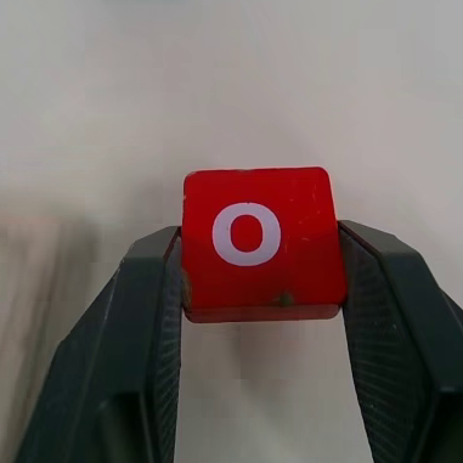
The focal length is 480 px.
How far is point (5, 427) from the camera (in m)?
0.101
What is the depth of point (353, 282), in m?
0.089
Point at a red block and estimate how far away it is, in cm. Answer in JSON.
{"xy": [260, 247], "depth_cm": 9.6}
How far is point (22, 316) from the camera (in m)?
0.113
